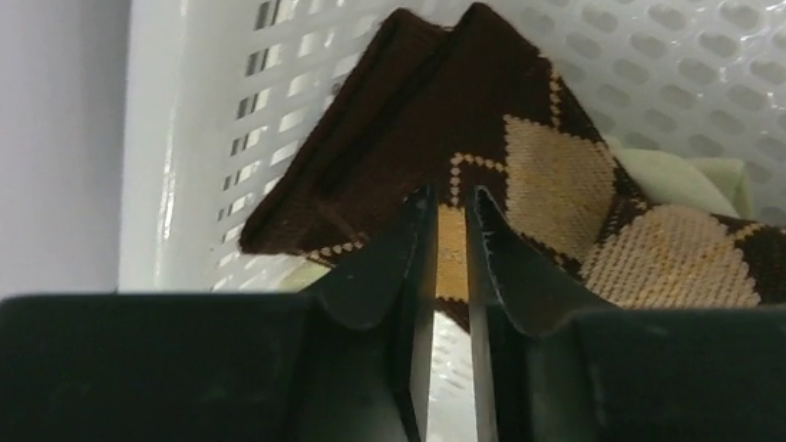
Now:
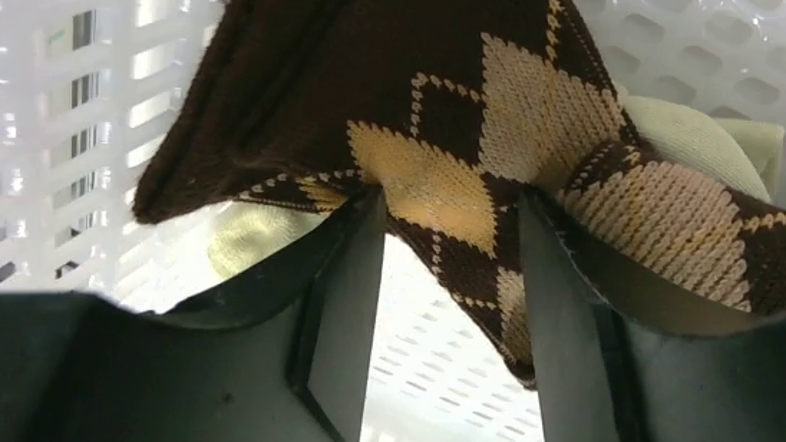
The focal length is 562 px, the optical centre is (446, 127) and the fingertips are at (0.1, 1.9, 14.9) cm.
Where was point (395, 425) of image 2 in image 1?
[462, 438]
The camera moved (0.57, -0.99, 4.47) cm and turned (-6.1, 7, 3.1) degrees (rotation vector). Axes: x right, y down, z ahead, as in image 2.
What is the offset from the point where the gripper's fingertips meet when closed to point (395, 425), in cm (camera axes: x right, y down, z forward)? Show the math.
Same point in image 1: (462, 438)
Lens distortion: small
Corrected for the turn = (462, 438) rotated by (6.1, -7, -3.1) degrees = (409, 365)
Parallax in y = 365 − 425 = -60 px
Pixels from centre = 365 − 127 = 238 px
Depth = (focal length × move down − pixels from centre × move ahead) ÷ parallax = (562 × (-0.99) − 238 × 4.47) ÷ (-60) = (-556.38 − 1063.86) ÷ (-60) = -1620.24 ÷ (-60) = 27.0 cm
Right of the camera ≈ -2.5 cm
Down from the camera ≈ 14.5 cm
From the fingertips = (right, down, depth) − fingertips = (-2.5, 14.5, 27.0) − (0.1, 1.9, 14.9) = (-2.6, 12.6, 12.1) cm
Between the fingers? no
